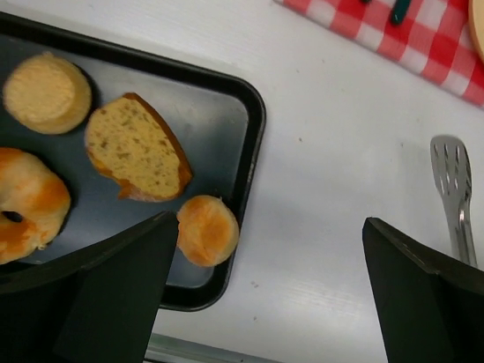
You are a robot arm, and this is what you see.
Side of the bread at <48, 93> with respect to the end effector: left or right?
Left
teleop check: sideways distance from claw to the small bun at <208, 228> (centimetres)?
Left: 6.2 centimetres
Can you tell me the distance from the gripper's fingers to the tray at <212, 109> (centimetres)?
22.7 centimetres
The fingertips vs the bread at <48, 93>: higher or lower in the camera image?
Lower
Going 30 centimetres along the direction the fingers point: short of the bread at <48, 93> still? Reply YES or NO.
NO
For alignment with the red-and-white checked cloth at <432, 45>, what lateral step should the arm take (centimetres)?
Right: 16.4 centimetres
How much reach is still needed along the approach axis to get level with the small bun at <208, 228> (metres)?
0.086 metres
